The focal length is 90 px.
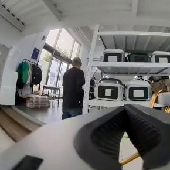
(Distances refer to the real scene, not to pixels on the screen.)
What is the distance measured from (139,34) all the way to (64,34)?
4.821 metres

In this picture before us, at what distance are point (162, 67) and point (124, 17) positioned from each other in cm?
137.6

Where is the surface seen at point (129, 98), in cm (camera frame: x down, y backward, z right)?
(16.1, -88.9, 46.0)

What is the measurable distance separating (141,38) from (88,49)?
5.686 m

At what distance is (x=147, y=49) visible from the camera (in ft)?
3.639

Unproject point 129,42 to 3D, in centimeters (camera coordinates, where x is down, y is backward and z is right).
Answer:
(-60.1, -106.3, 61.1)

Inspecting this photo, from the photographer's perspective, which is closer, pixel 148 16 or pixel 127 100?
pixel 127 100

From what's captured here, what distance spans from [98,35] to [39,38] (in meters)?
3.192

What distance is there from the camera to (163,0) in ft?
2.260

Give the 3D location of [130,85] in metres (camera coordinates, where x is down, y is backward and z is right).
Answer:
(0.020, -0.894, 0.487)

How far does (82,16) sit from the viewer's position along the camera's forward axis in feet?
5.747

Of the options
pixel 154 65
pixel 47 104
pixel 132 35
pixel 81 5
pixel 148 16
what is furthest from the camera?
pixel 47 104

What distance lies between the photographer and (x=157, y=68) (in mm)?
753

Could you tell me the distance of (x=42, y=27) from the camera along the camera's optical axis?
227.0cm

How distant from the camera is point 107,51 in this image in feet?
3.360

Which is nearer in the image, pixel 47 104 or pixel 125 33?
pixel 125 33

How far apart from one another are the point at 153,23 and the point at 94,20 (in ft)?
4.418

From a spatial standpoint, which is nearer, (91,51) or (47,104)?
(91,51)

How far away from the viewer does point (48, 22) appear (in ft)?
6.961

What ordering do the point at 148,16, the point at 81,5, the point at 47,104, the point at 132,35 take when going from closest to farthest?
the point at 132,35 < the point at 148,16 < the point at 81,5 < the point at 47,104

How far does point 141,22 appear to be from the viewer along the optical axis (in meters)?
1.251

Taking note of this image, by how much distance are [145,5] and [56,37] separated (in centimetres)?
419.5

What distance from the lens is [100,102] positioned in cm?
90.6
